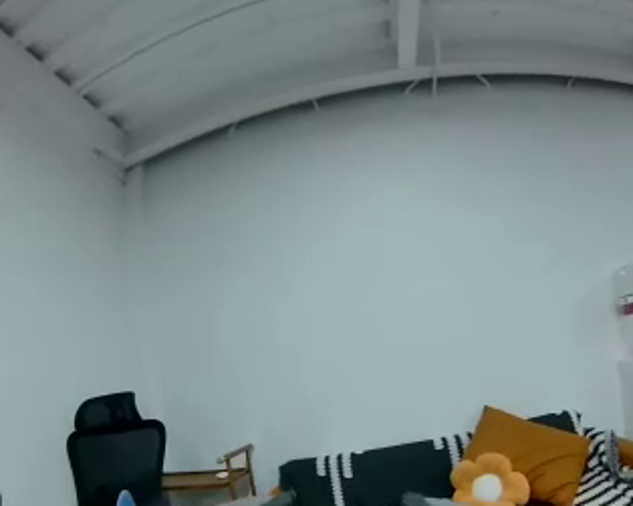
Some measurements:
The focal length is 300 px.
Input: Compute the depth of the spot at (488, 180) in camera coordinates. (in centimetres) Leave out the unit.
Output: 155.8
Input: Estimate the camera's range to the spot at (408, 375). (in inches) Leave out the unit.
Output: 51.4
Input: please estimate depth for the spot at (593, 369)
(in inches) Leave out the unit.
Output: 43.1
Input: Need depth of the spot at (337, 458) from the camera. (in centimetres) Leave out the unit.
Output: 120.0
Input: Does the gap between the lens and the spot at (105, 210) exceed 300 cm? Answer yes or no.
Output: no
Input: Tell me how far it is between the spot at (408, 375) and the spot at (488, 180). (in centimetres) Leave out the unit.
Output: 114.8
